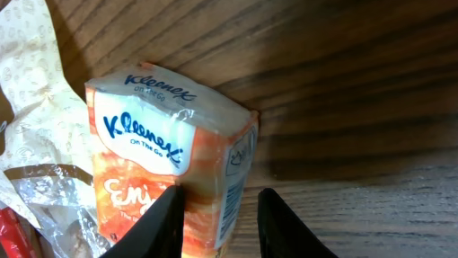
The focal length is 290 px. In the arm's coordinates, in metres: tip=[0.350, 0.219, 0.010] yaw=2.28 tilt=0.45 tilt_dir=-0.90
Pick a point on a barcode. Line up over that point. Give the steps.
Barcode: at (235, 191)
Going straight down, the gripper lands at: (223, 202)
Gap right in the image ≈ 0.004 m
Gap up in the image ≈ 0.005 m
Image right, in the arm's axes = (cos(yaw), sin(yaw)) = (cos(2.28), sin(2.28)) = (-0.651, 0.759)
Image up, in the arm's axes = (-sin(yaw), cos(yaw)) = (-0.759, -0.651)
Move = gap right * image right + gap up * image up = 0.004 * (-0.651, 0.759) + 0.005 * (-0.759, -0.651) = (-0.006, 0.000) m
Goal = tip + move = (0.350, 0.219) + (-0.006, 0.000) = (0.344, 0.219) m
Distance to move = sqrt((-0.006)^2 + 0.000^2) = 0.006 m
Already lined up (within 0.02 m)? 0.006 < 0.02, so yes
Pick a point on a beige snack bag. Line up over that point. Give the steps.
Beige snack bag: at (25, 141)
Going straight down, the gripper lands at: (223, 202)
Gap right in the image ≈ -0.095 m
Gap up in the image ≈ -0.002 m
Image right, in the arm's axes = (cos(yaw), sin(yaw)) = (cos(2.28), sin(2.28)) = (-0.651, 0.759)
Image up, in the arm's axes = (-sin(yaw), cos(yaw)) = (-0.759, -0.651)
Move = gap right * image right + gap up * image up = -0.095 * (-0.651, 0.759) + (-0.002) * (-0.759, -0.651) = (0.063, -0.071) m
Goal = tip + move = (0.350, 0.219) + (0.063, -0.071) = (0.413, 0.148) m
Distance to move = sqrt(0.063^2 + (-0.071)^2) = 0.095 m
Already lined up (within 0.02 m)? 0.095 >= 0.02, so no
